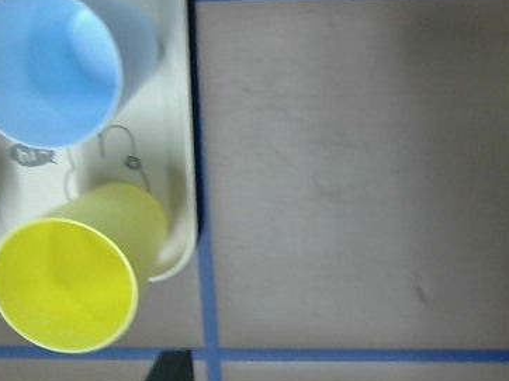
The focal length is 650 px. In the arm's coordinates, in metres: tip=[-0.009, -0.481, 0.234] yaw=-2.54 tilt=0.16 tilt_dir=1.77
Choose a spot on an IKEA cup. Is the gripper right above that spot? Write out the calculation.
IKEA cup: pixel (69, 274)
Where the gripper would land: (391, 120)
Gap right in the picture ~ -0.187 m
Gap up in the picture ~ -0.083 m
Picture right, in the arm's axes = (cos(yaw), sin(yaw)) = (cos(-2.54), sin(-2.54)) = (-0.824, -0.566)
Picture up, in the arm's axes = (-sin(yaw), cos(yaw)) = (0.566, -0.824)
Move = gap right * picture right + gap up * picture up = -0.187 * (-0.824, -0.566) + (-0.083) * (0.566, -0.824) = (0.107, 0.174) m
New position = tip + move = (-0.009, -0.481) + (0.107, 0.174) = (0.098, -0.307) m
Distance to move = sqrt(0.107**2 + 0.174**2) = 0.204 m
Lined up (within 0.02 m)? 0.204 >= 0.02, so no
